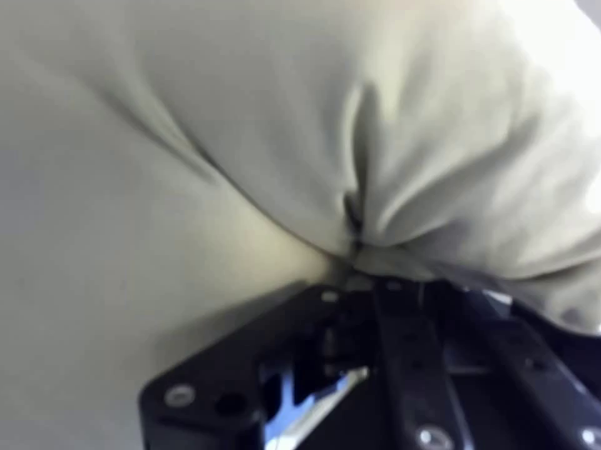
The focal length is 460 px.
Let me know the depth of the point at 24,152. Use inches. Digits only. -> 4.5
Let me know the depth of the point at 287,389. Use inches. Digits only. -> 4.3
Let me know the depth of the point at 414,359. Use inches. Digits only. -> 3.5
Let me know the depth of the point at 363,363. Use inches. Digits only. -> 4.9
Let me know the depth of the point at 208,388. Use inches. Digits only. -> 3.5
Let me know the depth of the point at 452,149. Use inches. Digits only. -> 3.8
